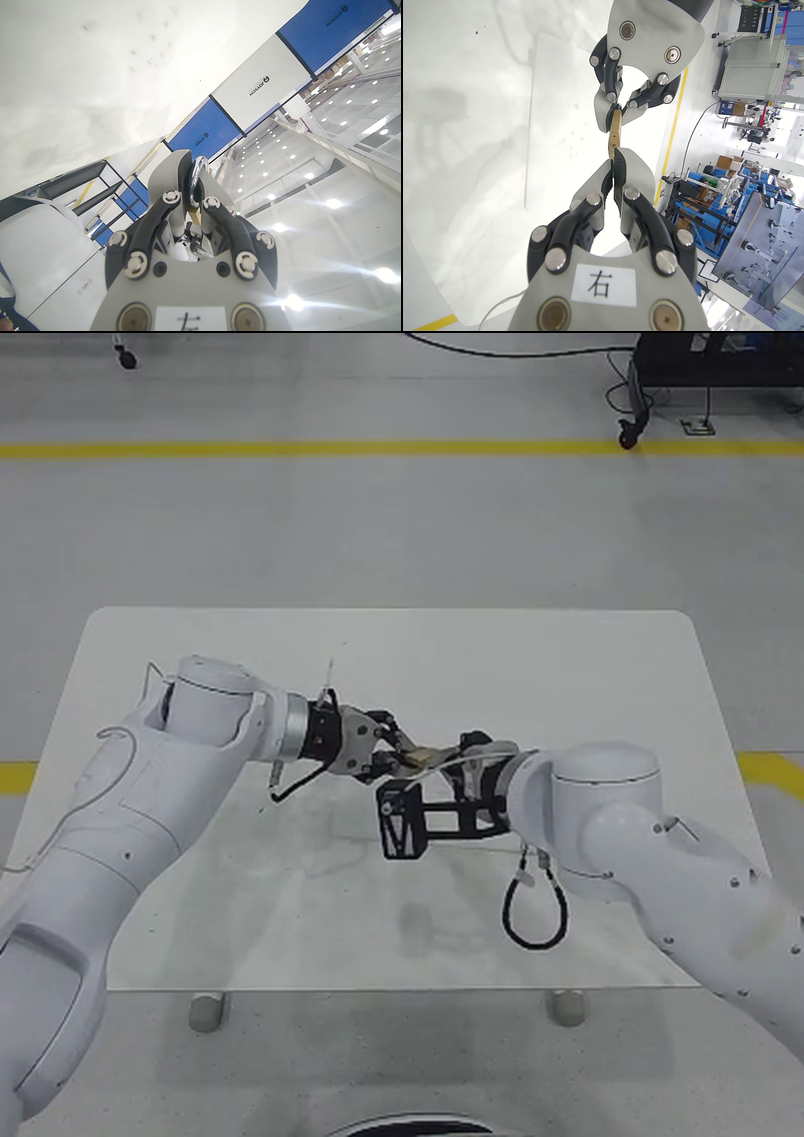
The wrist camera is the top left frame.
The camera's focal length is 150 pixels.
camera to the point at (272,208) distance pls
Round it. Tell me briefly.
The camera sees the point at (272,208) at a depth of 17 feet.
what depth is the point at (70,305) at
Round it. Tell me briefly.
Along the camera's viewing axis, the point at (70,305) is 1 foot out.
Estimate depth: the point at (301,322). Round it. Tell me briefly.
The point at (301,322) lies at roughly 12 feet from the camera.
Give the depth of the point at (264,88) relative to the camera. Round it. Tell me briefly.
The point at (264,88) lies at roughly 8 feet from the camera.
